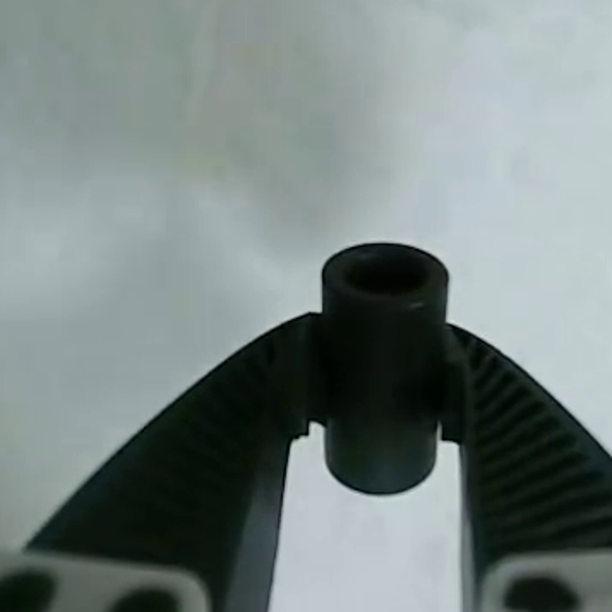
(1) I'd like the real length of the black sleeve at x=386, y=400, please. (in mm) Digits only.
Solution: 41
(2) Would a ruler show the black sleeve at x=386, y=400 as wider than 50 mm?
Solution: No
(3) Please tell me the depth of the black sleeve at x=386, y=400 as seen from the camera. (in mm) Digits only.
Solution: 119
